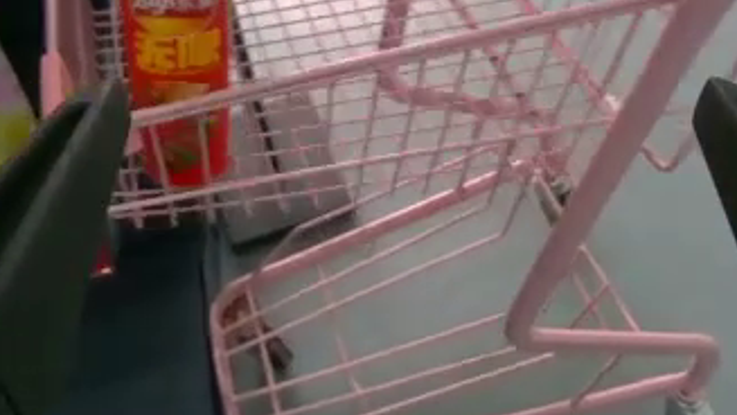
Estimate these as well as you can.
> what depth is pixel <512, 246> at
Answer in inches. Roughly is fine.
roughly 47in
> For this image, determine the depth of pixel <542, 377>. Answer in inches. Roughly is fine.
roughly 42in
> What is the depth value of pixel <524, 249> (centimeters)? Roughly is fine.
roughly 120cm
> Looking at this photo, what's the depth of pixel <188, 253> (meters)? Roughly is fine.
roughly 1.07m
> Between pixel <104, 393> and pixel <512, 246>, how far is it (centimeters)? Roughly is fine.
roughly 63cm
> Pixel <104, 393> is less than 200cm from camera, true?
yes
